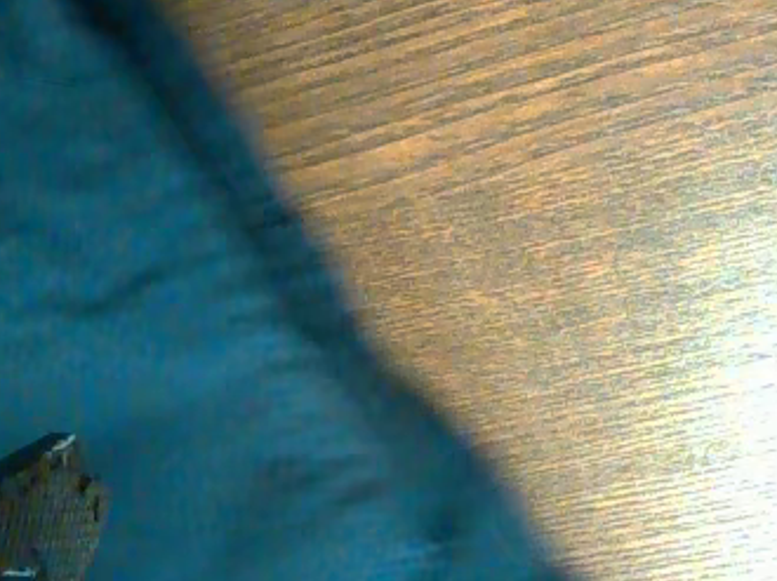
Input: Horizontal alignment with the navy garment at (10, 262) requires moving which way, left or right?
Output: Left, that's it.
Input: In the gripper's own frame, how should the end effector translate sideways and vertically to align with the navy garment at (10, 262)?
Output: Shift 106 millimetres left and 20 millimetres down.
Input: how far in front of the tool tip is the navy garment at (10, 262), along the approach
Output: Roughly 89 millimetres ahead of the tips.
